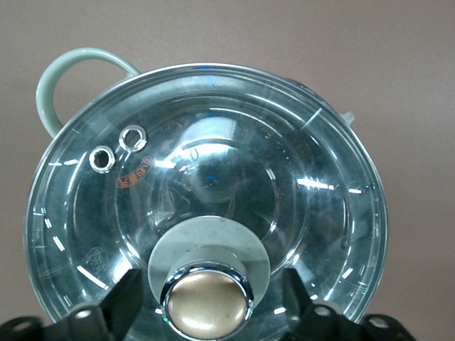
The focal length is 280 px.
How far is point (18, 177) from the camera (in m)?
0.304
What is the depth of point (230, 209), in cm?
20.2
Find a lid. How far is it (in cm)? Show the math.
Location: (237, 145)
Edge pixels: (28, 202), (384, 202)
Apparent size = 384 − 28 = 356 px
Actual size ≈ 23.2 cm
Distance = focal length × actual size ÷ apparent size = 280 × 23.2 ÷ 356 = 18.2 cm
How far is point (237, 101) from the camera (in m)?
0.177
